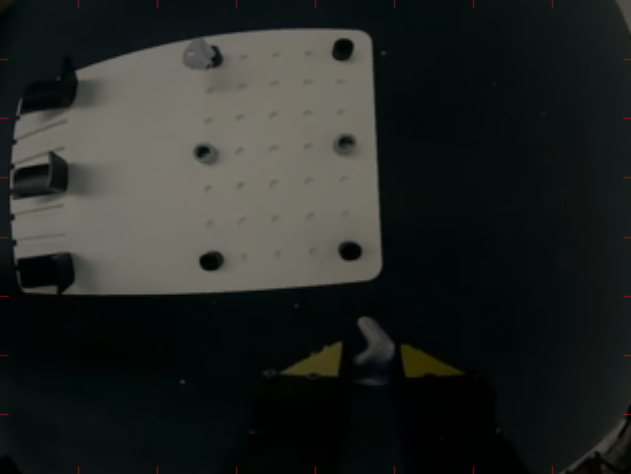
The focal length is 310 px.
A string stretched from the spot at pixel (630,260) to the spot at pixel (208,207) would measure forty centimetres.
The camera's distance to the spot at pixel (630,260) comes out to twenty-one centimetres.
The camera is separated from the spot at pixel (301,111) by seventeen centimetres.
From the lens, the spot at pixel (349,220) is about eighteen centimetres away.
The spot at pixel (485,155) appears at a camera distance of nineteen centimetres.
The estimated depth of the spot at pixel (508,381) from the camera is twenty-one centimetres.
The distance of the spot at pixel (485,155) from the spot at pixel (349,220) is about eleven centimetres.
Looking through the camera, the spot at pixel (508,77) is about eighteen centimetres away.
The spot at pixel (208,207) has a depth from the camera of eighteen centimetres.
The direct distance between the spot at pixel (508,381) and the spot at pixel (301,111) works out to twenty-seven centimetres.
